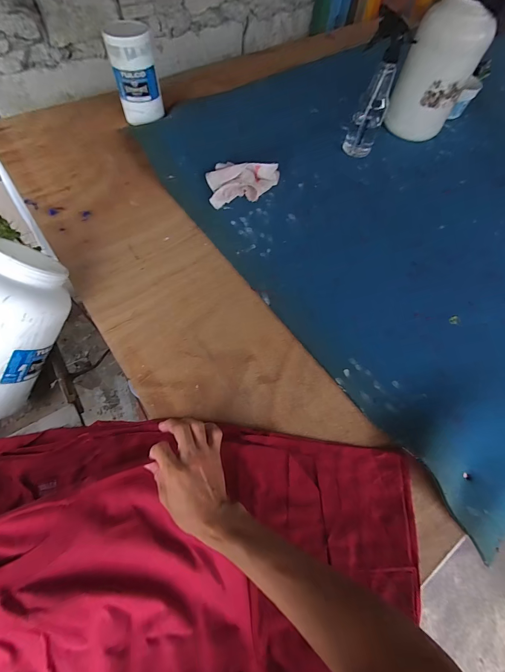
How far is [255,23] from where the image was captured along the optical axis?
39.84 inches

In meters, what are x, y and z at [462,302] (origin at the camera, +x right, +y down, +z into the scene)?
(0.401, -0.064, 0.579)

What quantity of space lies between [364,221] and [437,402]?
0.399 m

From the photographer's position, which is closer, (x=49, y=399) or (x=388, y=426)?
(x=388, y=426)

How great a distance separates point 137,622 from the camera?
1.196 ft

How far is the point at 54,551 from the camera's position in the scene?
34.1 centimetres

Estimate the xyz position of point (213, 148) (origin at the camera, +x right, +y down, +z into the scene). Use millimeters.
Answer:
(-93, -442, 716)

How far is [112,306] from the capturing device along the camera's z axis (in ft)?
1.723

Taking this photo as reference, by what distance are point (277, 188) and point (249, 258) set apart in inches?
8.26

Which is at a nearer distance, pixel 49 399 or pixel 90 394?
pixel 49 399

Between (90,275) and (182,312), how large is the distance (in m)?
0.180

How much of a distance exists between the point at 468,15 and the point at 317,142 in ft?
1.090

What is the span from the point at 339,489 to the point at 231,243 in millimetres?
473

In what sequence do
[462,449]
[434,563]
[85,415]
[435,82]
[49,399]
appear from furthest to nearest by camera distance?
1. [85,415]
2. [435,82]
3. [49,399]
4. [462,449]
5. [434,563]

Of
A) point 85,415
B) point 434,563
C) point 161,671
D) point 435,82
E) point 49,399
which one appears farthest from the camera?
point 85,415

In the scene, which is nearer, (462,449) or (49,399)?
(462,449)

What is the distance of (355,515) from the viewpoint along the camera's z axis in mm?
412

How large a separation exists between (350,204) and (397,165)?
0.686 ft

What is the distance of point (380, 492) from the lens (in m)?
0.427

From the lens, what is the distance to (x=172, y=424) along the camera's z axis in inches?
15.65

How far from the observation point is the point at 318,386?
1.641 feet

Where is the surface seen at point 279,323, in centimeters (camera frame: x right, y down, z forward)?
(4.8, -2.3, 54.6)

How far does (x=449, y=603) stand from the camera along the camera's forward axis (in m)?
1.069
